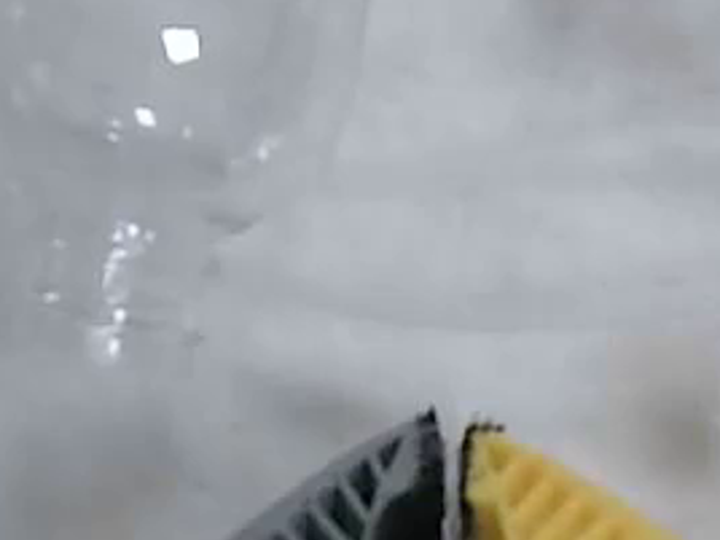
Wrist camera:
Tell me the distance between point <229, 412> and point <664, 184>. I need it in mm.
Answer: around 59 mm
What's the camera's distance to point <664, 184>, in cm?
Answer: around 14.1 cm
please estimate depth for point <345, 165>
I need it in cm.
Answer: around 15.0 cm
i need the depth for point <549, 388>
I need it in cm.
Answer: around 14.1 cm
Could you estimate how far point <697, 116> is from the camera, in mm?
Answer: around 142 mm
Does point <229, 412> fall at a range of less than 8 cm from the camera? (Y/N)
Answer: N
